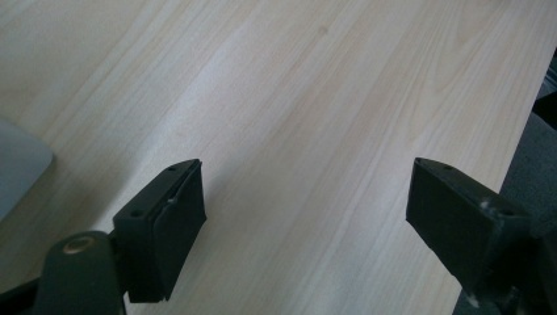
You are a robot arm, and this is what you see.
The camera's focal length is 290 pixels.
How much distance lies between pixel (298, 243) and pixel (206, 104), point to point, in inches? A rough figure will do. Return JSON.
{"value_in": 3}
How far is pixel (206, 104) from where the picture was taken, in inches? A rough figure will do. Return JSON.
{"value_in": 6}
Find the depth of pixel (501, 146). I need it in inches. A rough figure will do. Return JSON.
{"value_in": 7}
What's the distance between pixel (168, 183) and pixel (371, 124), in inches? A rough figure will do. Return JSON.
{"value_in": 5}
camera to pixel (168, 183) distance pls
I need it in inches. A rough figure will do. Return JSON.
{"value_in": 3}
